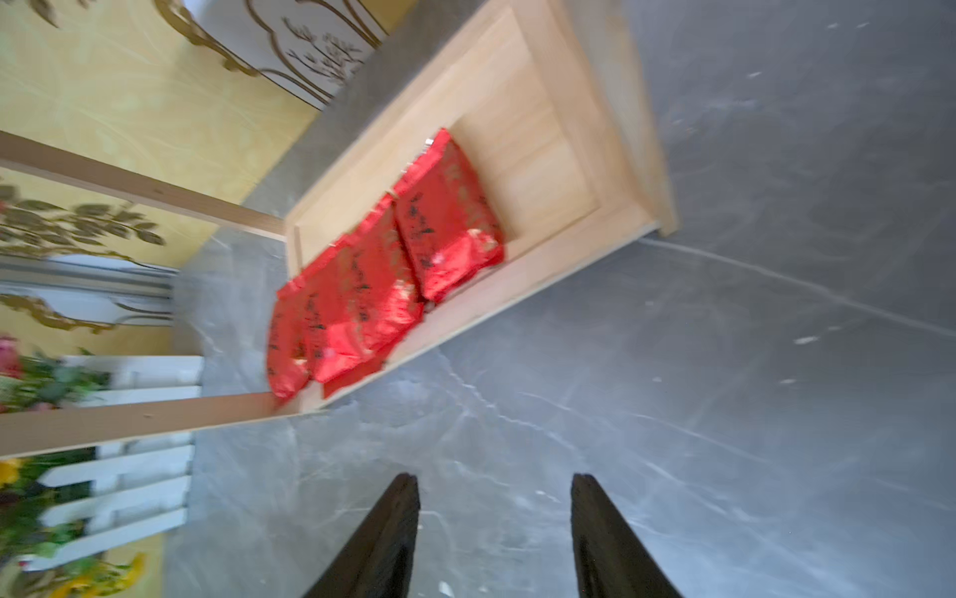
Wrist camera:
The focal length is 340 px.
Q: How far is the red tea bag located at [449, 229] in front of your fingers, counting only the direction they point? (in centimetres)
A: 12.3
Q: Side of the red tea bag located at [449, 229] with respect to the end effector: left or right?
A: left
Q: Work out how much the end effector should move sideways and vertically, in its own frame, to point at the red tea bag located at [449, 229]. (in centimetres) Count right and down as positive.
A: -2.3, -3.7
